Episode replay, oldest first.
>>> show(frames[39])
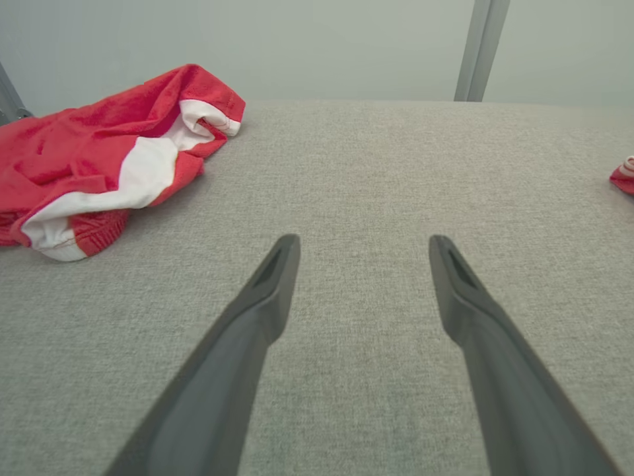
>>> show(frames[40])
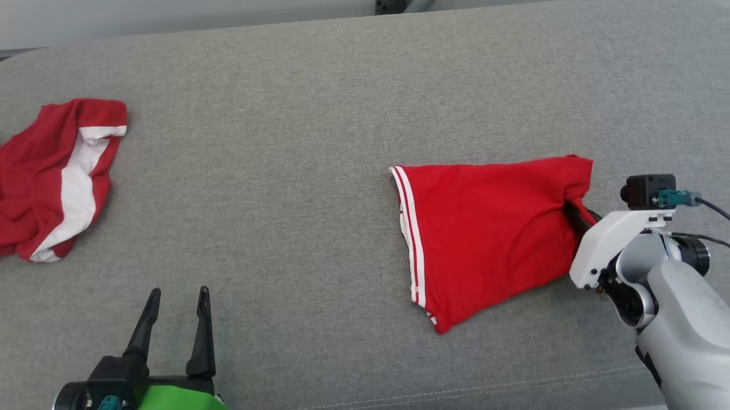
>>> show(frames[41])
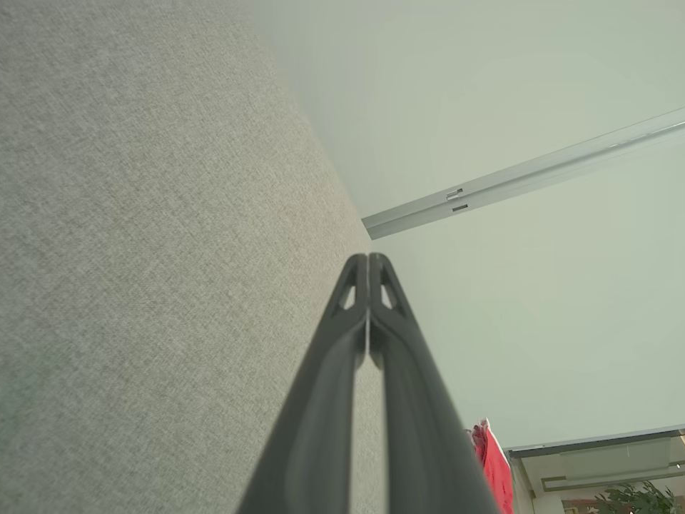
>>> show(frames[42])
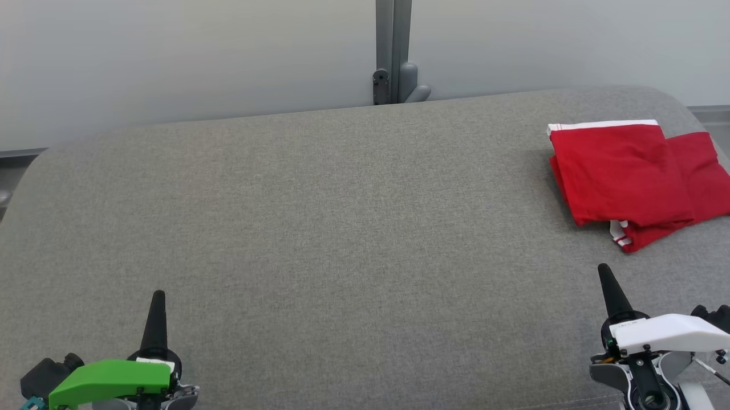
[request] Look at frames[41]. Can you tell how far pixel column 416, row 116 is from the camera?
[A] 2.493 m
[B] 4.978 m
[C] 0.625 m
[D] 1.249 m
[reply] C
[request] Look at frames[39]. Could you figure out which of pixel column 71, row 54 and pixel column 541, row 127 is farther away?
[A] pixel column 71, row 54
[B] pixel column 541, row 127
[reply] A
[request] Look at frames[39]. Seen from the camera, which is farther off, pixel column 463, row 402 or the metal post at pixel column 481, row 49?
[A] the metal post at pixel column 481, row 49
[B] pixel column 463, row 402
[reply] A
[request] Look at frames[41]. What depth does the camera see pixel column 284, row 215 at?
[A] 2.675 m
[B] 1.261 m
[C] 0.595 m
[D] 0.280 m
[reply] D
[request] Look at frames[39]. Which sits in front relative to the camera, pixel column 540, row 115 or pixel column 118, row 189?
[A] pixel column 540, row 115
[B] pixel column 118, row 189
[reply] B
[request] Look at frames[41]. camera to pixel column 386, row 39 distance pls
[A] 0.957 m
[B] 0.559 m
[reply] B
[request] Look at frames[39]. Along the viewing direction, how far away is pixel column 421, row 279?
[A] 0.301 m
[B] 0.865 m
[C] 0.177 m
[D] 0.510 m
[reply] C
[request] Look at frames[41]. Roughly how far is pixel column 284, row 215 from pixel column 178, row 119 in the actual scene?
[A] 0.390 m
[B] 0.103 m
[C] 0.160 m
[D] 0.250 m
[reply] B
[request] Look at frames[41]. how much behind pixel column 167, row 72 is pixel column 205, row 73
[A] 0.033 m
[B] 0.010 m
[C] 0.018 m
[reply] A
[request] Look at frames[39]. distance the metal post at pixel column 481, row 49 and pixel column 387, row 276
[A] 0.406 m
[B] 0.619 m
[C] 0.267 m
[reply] B
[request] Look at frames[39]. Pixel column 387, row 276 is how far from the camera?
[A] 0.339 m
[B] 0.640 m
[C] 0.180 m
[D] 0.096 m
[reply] C
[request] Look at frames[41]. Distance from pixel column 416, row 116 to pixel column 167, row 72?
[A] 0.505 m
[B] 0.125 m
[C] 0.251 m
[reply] A
